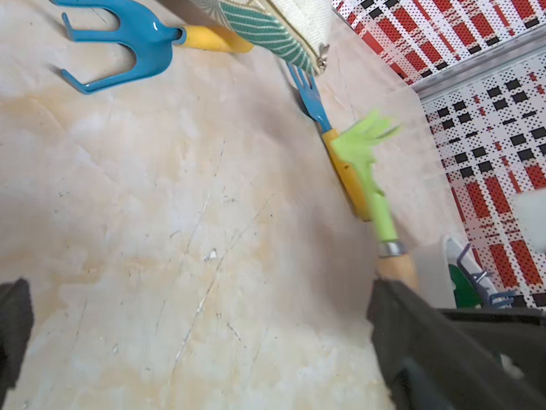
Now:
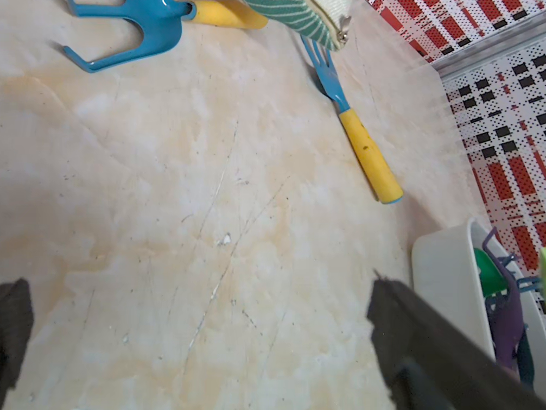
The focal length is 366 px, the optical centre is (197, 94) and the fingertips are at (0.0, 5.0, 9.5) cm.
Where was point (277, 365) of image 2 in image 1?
[260, 378]
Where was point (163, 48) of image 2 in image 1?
[154, 71]
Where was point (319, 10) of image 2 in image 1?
[300, 38]
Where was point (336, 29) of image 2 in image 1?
[316, 56]
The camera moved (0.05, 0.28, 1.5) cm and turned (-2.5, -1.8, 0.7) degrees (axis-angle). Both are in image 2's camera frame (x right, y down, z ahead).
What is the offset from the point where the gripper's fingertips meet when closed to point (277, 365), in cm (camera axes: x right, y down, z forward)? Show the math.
Match in image 1: (260, 378)
Lens distortion: small, but non-square pixels can throw off triangulation
Estimated depth ≈ 23.5 cm
Right of the camera ≈ 5.1 cm
Down from the camera ≈ 16.3 cm
Offset = (right, down, depth) - fingertips = (5.1, 16.3, 23.5) - (0.0, 5.0, 9.5) = (5.1, 11.3, 14.0) cm
Would the fingertips close on that exact spot? no
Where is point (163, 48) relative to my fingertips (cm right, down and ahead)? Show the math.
Match in image 1: (154, 71)
Lens distortion: small
Corrected for the turn = (154, 71) rotated by (2.5, 1.8, -0.7) degrees = (165, 55)
Shift in y = 55 - 48 = 7 px, too small to triangulate
Estimated depth ≈ 25.3 cm
Right of the camera ≈ -2.4 cm
Down from the camera ≈ -2.9 cm
Offset = (right, down, depth) - fingertips = (-2.4, -2.9, 25.3) - (0.0, 5.0, 9.5) = (-2.4, -7.9, 15.8) cm
Would the fingertips close on that exact spot? no
